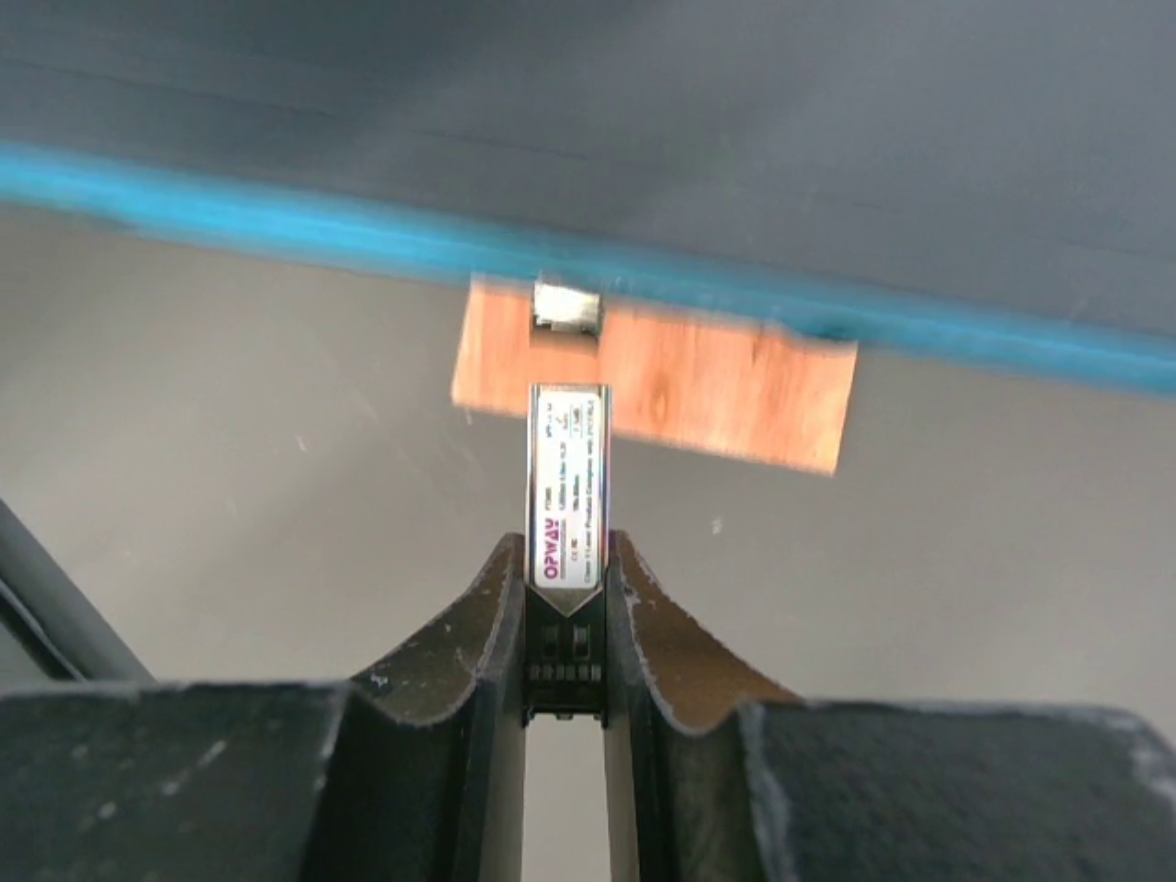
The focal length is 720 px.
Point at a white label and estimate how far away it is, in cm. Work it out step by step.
Location: (570, 418)
Edge pixels: (568, 390), (568, 588)
Apparent size = 588 - 390 = 198 px
Real size ≈ 3.2 cm
Depth = focal length · real size / apparent size = 720 · 3.2 / 198 = 11.6 cm
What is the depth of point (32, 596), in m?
0.394
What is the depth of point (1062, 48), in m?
0.110
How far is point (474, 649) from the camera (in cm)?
8.7
